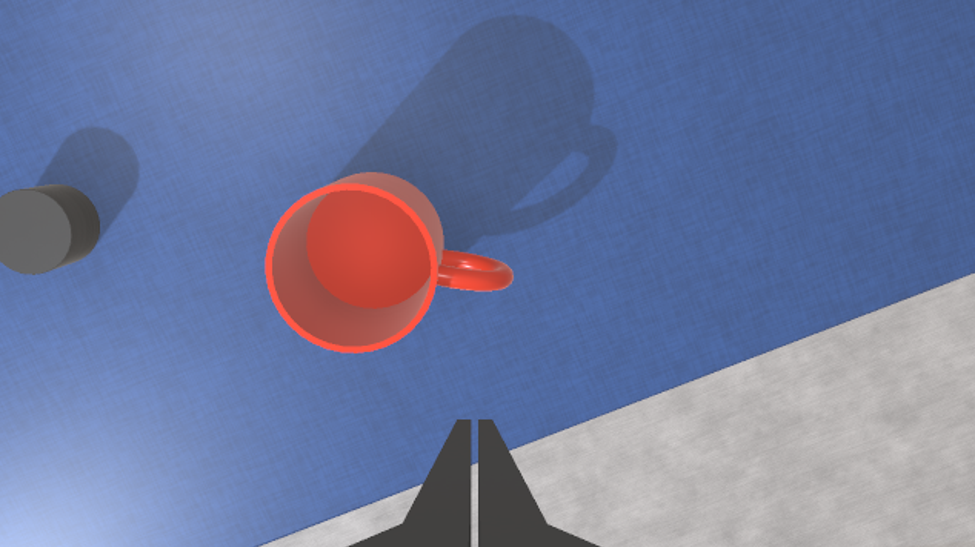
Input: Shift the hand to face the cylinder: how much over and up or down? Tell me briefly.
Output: Move 22.0 centimetres left and 0.8 centimetres up to align with the cylinder.
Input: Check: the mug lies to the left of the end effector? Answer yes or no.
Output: yes
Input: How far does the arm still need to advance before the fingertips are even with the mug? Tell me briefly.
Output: 32.0 centimetres from the fingertips.
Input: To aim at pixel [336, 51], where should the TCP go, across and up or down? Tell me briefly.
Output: You'd go 7.4 centimetres left and 9.9 centimetres up.
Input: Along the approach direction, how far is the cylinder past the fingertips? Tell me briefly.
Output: That'd be 29.1 centimetres.
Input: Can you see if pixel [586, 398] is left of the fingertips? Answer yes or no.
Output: no
